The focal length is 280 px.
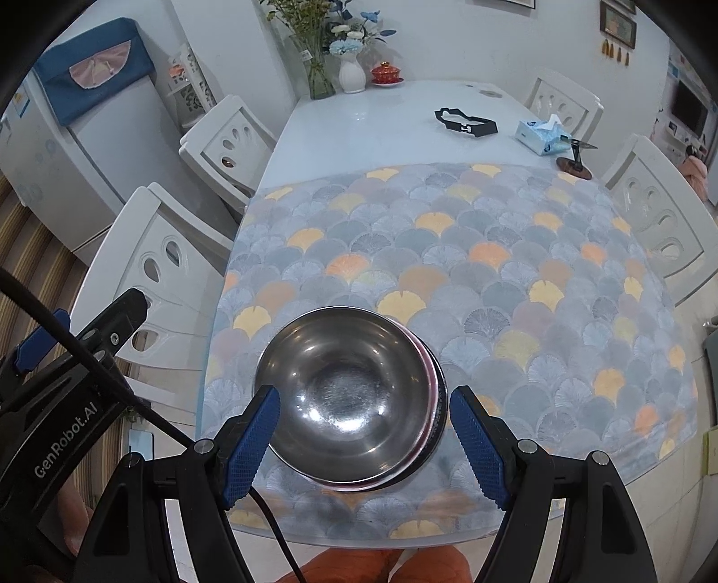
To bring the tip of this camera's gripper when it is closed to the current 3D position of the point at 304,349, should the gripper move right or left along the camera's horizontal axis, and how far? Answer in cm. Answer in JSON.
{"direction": "left", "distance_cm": 3.7}

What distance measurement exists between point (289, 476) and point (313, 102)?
1028mm

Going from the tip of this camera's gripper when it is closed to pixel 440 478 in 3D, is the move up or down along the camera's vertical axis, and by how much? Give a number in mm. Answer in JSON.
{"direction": "down", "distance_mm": 123}

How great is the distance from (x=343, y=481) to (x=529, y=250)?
1.201ft

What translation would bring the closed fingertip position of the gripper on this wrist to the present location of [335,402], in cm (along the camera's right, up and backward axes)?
(-1.7, -2.0, -4.6)

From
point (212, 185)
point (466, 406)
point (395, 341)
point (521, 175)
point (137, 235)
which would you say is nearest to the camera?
point (466, 406)

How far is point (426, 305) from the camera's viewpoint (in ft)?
1.052

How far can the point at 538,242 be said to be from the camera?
13.24 inches

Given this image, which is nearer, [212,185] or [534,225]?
[534,225]

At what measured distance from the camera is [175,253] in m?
0.441

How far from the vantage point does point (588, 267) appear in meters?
0.303

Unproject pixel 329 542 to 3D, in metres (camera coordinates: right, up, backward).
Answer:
(-0.032, -0.238, -0.220)

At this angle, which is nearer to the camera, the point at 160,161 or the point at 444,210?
the point at 444,210

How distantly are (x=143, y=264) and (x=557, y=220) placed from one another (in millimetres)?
687

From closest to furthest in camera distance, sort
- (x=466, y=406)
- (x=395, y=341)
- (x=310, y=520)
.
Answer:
(x=466, y=406) < (x=395, y=341) < (x=310, y=520)

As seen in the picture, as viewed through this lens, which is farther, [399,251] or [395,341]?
[399,251]

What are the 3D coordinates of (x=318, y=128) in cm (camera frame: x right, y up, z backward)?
(-10.7, 49.6, -60.7)

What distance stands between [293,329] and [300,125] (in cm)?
72.8

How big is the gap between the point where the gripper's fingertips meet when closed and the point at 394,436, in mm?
58

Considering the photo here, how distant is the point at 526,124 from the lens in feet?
1.428

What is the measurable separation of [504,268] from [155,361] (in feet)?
1.771

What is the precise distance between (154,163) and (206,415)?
101.3 cm

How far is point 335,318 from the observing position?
0.602ft

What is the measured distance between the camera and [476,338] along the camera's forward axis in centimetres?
29.2

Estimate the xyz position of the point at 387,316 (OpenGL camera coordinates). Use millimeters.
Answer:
(33, 1, -321)

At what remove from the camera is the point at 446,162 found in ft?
1.495

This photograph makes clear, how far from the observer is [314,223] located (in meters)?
0.411
